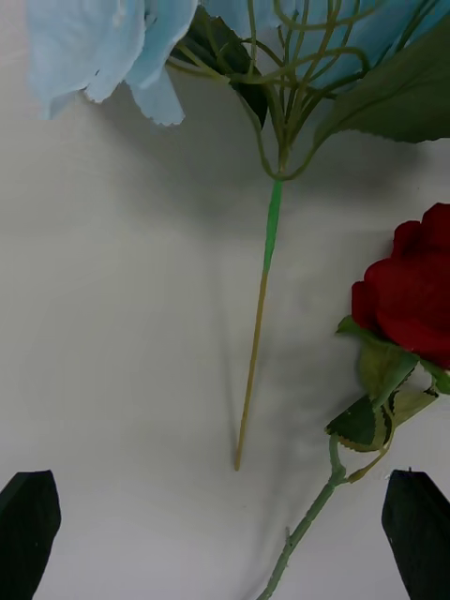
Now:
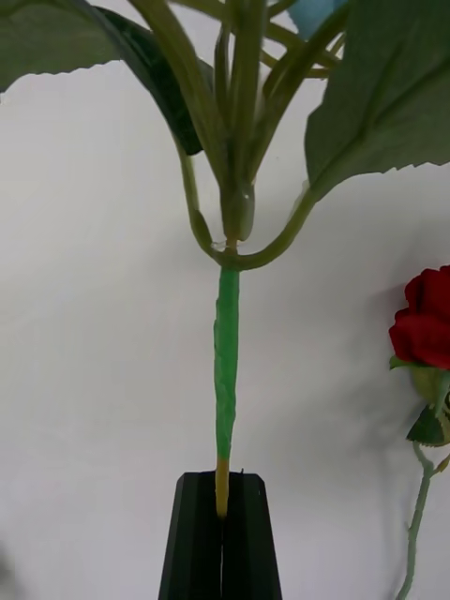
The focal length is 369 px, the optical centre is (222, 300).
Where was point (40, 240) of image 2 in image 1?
out of view
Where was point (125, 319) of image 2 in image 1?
out of view
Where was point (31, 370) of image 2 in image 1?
out of view
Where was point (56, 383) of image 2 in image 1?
out of view
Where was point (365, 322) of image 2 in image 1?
[326, 266]
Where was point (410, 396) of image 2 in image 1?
[347, 381]
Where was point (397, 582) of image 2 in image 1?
[252, 592]
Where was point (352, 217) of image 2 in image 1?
hidden
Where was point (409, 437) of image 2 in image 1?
[329, 427]
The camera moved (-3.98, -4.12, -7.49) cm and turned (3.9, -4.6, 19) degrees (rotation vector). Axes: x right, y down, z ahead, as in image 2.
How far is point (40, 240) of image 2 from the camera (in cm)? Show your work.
In image 1: out of view, so can't triangulate
Depth by eye ≈ 25.4 cm
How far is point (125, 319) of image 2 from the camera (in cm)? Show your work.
In image 1: out of view, so can't triangulate
Depth by eye ≈ 26.5 cm
